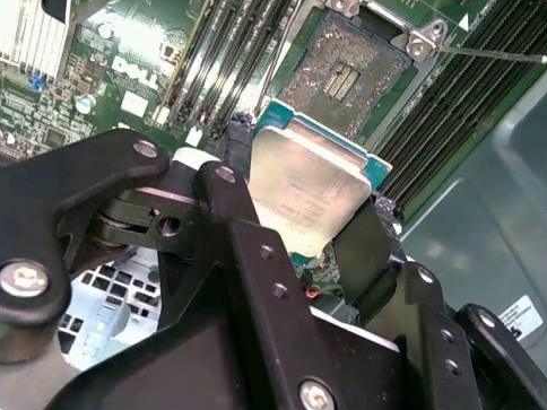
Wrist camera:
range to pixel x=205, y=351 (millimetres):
67
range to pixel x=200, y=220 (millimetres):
101
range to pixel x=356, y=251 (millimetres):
147
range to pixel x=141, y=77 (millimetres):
247
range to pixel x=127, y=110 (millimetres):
258
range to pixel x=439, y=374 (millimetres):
80
